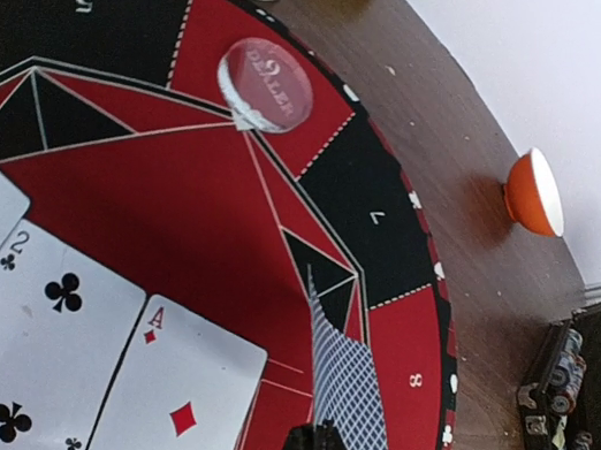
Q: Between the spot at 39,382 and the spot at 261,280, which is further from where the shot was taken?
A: The spot at 261,280.
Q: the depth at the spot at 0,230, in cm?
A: About 11.4 centimetres.
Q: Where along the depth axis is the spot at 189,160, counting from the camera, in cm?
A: About 17.6 centimetres.
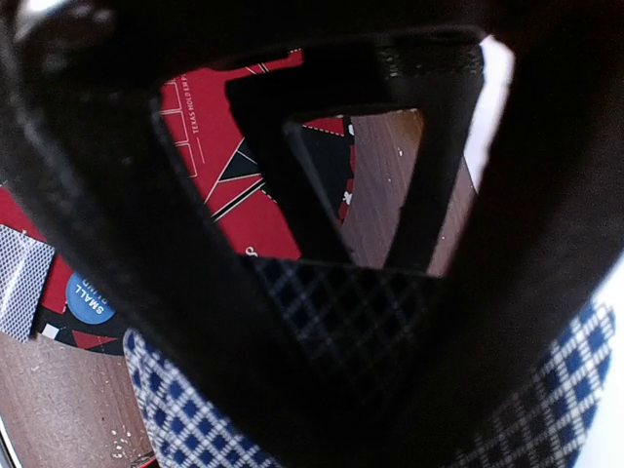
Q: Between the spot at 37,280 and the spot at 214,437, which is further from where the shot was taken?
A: The spot at 37,280.
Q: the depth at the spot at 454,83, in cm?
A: About 7.1 centimetres.
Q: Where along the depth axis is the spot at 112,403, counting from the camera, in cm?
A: About 21.8 centimetres.
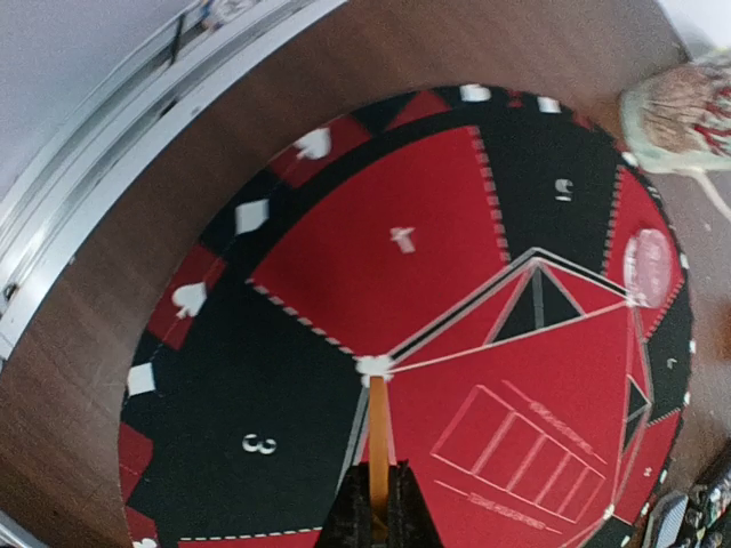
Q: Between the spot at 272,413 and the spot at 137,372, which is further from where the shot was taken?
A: The spot at 272,413.
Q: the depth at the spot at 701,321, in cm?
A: About 31.2 centimetres.
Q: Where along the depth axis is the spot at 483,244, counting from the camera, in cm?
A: About 19.2 centimetres.
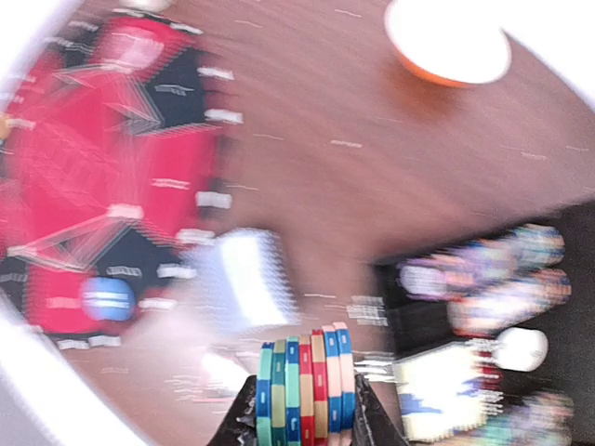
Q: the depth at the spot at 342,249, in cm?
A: About 29.7 centimetres.
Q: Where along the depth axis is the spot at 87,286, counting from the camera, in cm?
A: About 31.1 centimetres.
